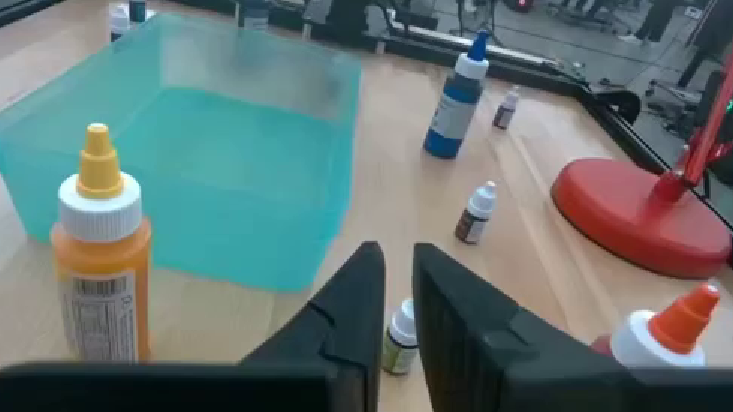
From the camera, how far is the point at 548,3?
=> Approximately 468.7 centimetres
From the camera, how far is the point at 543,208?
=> Approximately 43.7 centimetres
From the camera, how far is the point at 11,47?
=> Approximately 43.5 centimetres
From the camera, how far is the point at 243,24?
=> Approximately 50.1 centimetres
